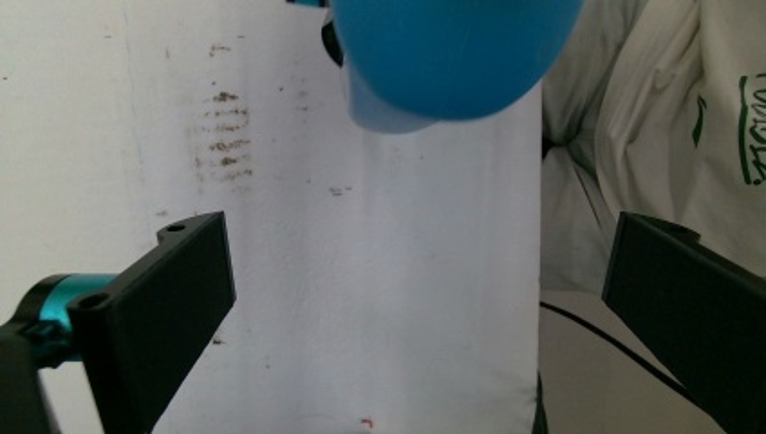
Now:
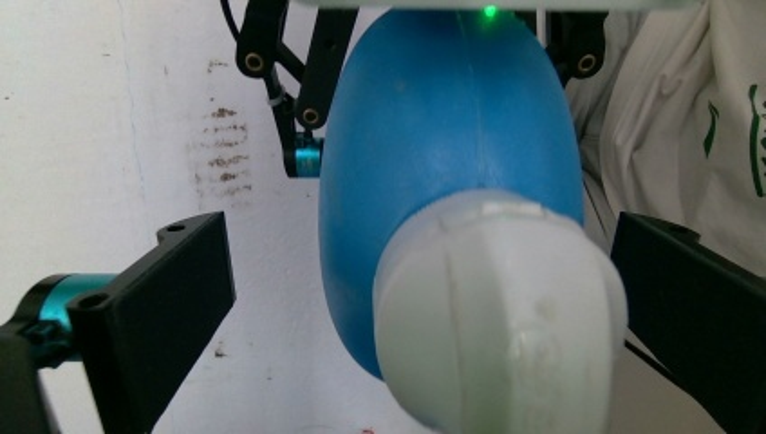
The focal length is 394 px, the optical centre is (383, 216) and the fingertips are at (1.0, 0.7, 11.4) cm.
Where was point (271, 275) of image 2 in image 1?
[271, 261]
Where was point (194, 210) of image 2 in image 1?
[193, 196]
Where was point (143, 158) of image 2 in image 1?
[143, 141]
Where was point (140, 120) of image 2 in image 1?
[140, 103]
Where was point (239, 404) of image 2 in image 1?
[236, 392]
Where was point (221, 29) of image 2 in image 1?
[224, 14]
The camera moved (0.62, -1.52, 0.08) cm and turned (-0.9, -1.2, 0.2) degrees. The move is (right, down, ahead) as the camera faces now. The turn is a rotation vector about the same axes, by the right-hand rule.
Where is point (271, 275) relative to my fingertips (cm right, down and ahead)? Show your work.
Same point in image 1: (271, 261)
Lens distortion: small
Without the rotation = (271, 261) rotated by (0.9, 1.2, -0.2) degrees = (280, 255)
Disparity in y = 255 - 275 = -20 px
Pixels from centre = 255 - 216 = 39 px
Depth = (focal length * move down - pixels from centre * move ahead) / disparity = (394 * (-1.52) - 39 * 0.08) / (-20) = (-598.88 - 3.12) / (-20) = -602 / (-20) = 30.1 cm
Right of the camera = (x - centre x) * depth / focal length = (271 - 383) * 30.1 / 394 = -8.6 cm
Down from the camera = (y - centre y) * depth / focal length = (275 - 216) * 30.1 / 394 = 4.5 cm
Offset = (right, down, depth) - fingertips = (-8.6, 4.5, 30.1) - (1.0, 0.7, 11.4) = (-9.6, 3.8, 18.7) cm
Between the fingers? no
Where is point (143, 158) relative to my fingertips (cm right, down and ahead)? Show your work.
Same point in image 1: (143, 141)
Lens distortion: small
Without the rotation = (143, 141) rotated by (0.9, 1.2, -0.2) degrees = (153, 136)
Disparity in y = 136 - 158 = -22 px
Pixels from centre = 136 - 216 = -80 px
Depth = (focal length * move down - pixels from centre * move ahead) / disparity = (394 * (-1.52) - (-80) * 0.08) / (-22) = (-598.88 - (-6.4)) / (-22) = -592.48 / (-22) = 26.9 cm
Right of the camera ≈ -16.5 cm
Down from the camera ≈ -4.1 cm
Offset = (right, down, depth) - fingertips = (-16.5, -4.1, 26.9) - (1.0, 0.7, 11.4) = (-17.5, -4.8, 15.5) cm
Between the fingers? no
